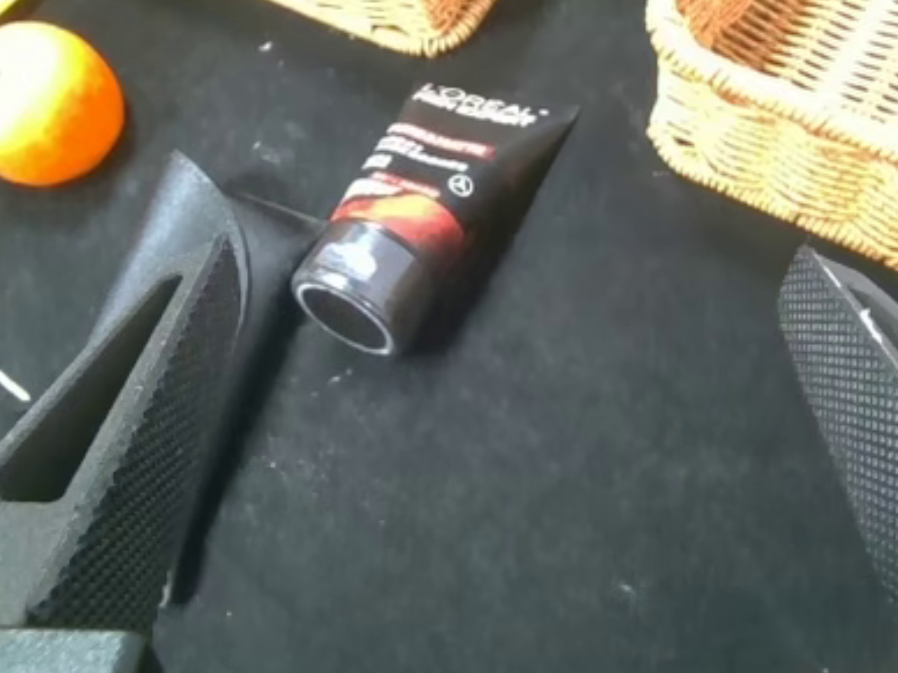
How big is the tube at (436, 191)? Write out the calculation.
True size ≈ 12.3 cm
Edge pixels: (335, 336), (502, 100)
Size in pixels = √((502 - 335)² + (336 - 100)²) = 289 px
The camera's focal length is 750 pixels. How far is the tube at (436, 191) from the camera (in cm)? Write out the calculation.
Depth = focal length · true size / size in pixels = 750 · 12.3 / 289 = 31.9 cm
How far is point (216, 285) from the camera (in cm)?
11.1
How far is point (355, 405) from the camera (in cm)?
29.3
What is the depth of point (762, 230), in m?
0.28
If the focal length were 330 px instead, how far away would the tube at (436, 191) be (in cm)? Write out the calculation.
Depth = focal length · true size / size in pixels = 330 · 12.3 / 289 = 14.0 cm
